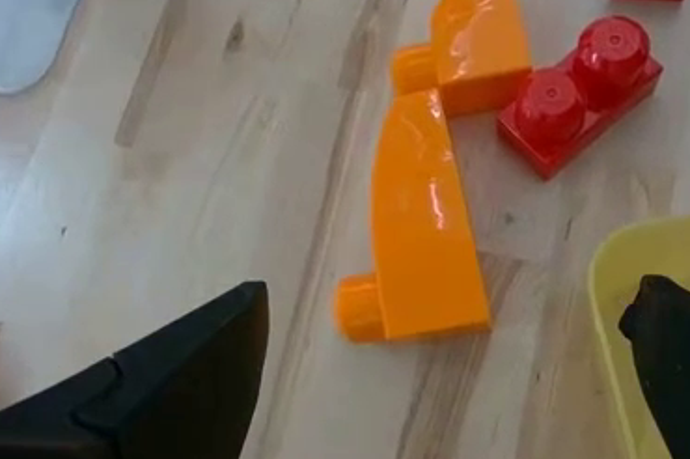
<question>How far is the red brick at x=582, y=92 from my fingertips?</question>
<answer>151 millimeters</answer>
